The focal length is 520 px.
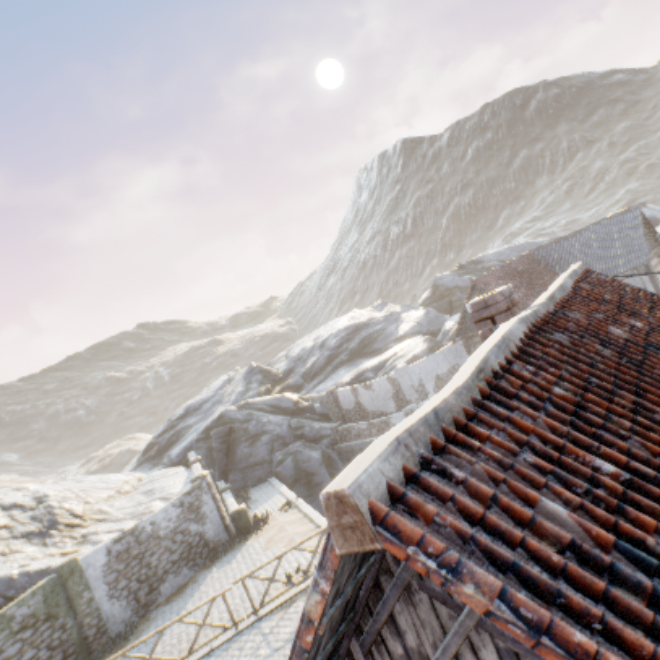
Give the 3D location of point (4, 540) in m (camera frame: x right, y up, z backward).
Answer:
(-14.01, -9.05, -25.36)

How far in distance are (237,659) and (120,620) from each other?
293 inches

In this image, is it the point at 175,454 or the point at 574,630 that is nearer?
the point at 574,630

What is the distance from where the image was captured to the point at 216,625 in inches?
619

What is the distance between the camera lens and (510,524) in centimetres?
279

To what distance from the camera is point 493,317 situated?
655cm

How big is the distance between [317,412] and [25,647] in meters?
19.7

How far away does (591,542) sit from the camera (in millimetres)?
2772

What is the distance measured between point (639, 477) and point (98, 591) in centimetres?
2057

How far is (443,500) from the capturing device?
2810 mm

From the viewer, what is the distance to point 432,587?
3.36m

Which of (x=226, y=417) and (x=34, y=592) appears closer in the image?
(x=34, y=592)

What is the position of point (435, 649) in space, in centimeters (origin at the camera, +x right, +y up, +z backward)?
(70, -203, -347)

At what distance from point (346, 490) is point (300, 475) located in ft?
97.2

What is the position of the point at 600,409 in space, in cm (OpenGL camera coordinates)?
(220, -64, -405)

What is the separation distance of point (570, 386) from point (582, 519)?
169 centimetres

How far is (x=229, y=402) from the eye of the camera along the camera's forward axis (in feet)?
128

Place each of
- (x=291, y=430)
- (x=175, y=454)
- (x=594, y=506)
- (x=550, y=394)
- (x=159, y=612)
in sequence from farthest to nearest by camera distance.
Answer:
1. (x=175, y=454)
2. (x=291, y=430)
3. (x=159, y=612)
4. (x=550, y=394)
5. (x=594, y=506)

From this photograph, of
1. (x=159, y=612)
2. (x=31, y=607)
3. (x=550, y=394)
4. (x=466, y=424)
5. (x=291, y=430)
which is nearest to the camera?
(x=466, y=424)

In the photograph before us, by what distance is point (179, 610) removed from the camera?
19447 mm

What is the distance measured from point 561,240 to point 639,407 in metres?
30.3

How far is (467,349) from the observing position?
30878 millimetres

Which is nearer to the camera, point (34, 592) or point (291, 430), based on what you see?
point (34, 592)
